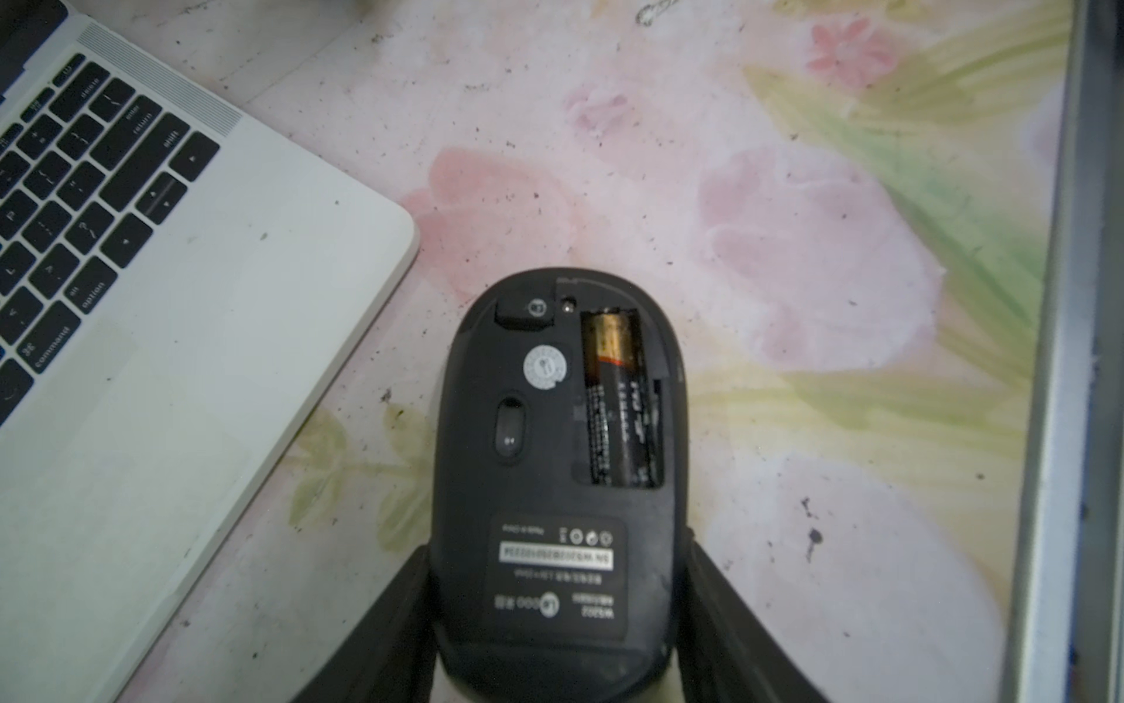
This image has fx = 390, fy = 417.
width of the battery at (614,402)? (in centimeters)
Approx. 1.4 cm.
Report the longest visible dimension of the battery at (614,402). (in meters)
Approx. 0.039 m.
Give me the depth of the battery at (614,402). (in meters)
Approx. 0.092 m.
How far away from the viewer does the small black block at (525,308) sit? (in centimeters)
Approx. 9.9 cm.
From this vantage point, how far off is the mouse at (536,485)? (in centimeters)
Approx. 8.4 cm.
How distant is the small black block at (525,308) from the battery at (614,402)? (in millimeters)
Approx. 31 mm.
